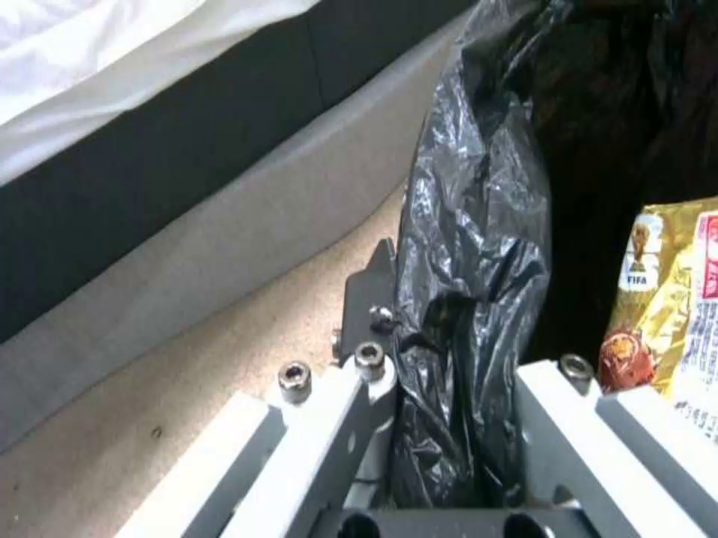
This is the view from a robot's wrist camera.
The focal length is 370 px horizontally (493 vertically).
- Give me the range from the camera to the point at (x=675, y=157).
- 177 mm
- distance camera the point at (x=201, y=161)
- 440 mm
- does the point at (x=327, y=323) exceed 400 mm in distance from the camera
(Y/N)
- Y
